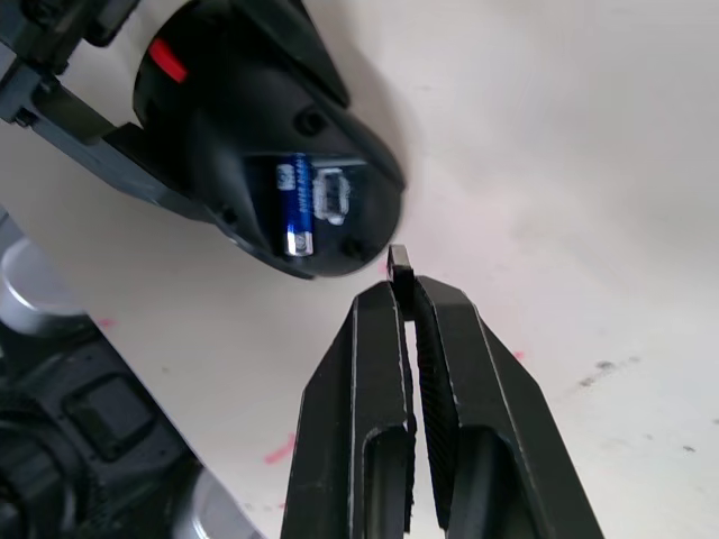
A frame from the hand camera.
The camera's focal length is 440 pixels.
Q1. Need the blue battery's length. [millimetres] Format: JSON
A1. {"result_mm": 34}

